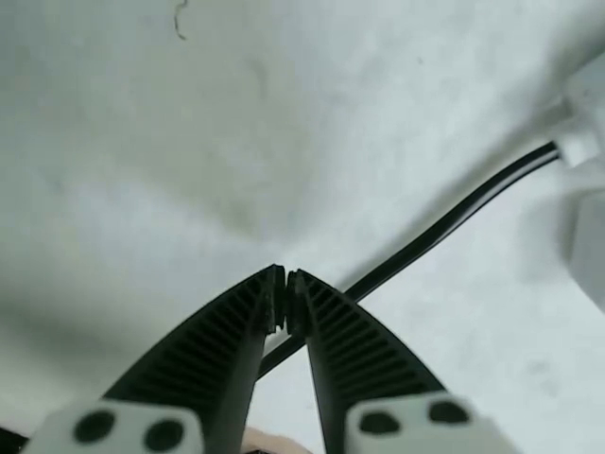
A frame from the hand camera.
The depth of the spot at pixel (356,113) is 116 mm.
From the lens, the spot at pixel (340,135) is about 119 mm away.
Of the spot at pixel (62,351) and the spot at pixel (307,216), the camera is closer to the spot at pixel (307,216).
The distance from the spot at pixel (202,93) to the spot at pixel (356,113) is 42 mm.
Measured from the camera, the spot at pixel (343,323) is 105 mm away.
